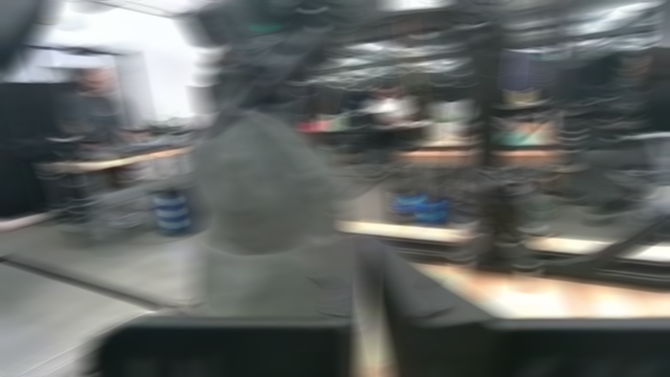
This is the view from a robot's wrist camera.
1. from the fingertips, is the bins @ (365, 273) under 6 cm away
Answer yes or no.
yes
